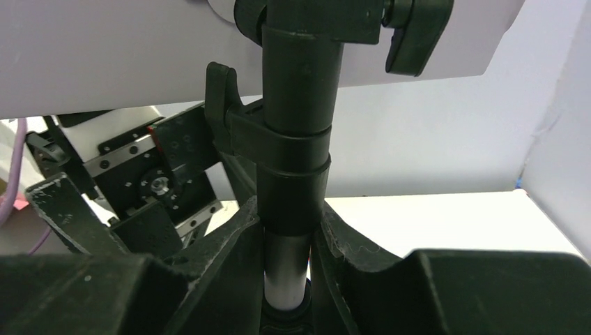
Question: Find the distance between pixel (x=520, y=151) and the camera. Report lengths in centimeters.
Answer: 65.0 centimeters.

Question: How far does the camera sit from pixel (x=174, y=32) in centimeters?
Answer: 10.0 centimeters.

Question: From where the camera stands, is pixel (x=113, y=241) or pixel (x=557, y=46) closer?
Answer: Pixel (x=113, y=241).

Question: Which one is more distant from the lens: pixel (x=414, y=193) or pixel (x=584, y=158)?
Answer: Pixel (x=414, y=193).

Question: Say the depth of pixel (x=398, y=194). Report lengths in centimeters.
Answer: 73.9 centimeters.

